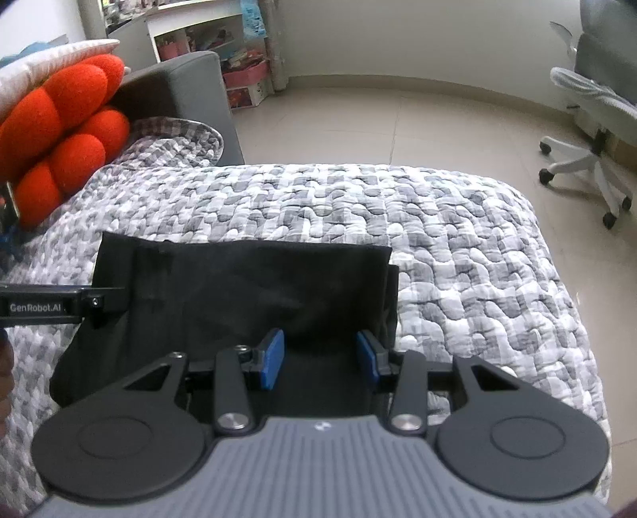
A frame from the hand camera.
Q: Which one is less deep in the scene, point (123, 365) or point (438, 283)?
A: Point (123, 365).
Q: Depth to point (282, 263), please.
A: Approximately 18.5 centimetres.
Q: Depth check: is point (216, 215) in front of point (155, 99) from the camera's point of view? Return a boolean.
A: True
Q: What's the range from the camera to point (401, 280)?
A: Approximately 20.4 centimetres.
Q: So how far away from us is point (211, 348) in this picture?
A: Approximately 16.0 centimetres.
